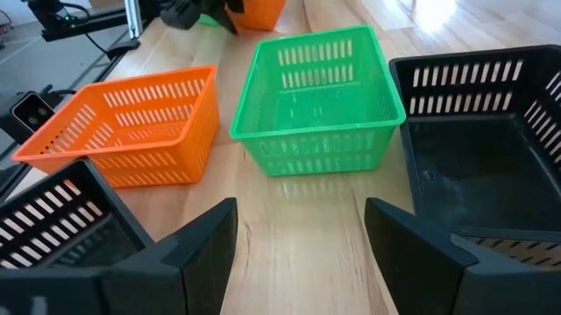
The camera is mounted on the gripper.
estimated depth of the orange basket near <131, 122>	0.314 m
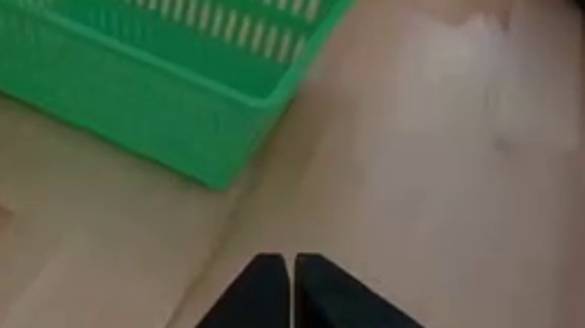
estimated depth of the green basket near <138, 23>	0.360 m
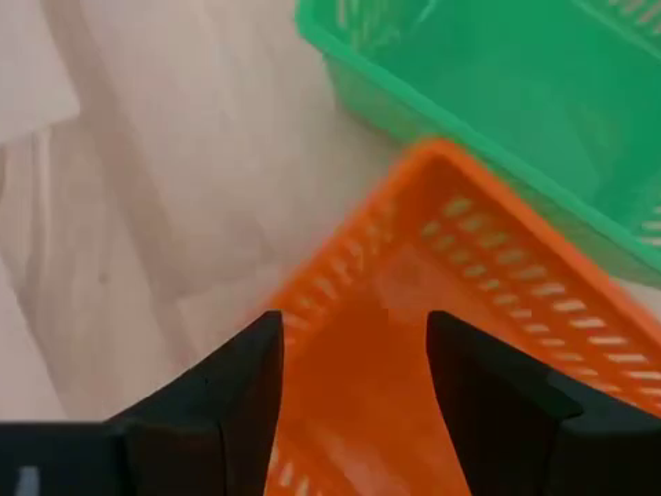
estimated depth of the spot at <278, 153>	0.164 m
